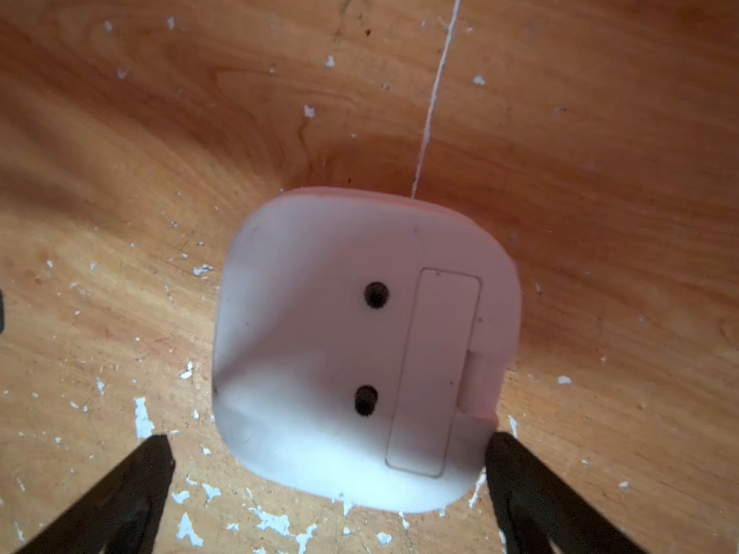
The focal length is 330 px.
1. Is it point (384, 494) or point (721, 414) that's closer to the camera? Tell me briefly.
Weighing point (384, 494) against point (721, 414) for camera distance, the nearer is point (384, 494).
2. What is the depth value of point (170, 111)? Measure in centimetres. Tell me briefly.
Point (170, 111) has a depth from the camera of 12.6 cm.
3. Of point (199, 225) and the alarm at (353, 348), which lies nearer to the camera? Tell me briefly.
Depth-wise, of point (199, 225) and the alarm at (353, 348), the nearer is the alarm at (353, 348).
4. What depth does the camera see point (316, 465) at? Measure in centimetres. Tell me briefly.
Point (316, 465) is at a depth of 10.1 cm.
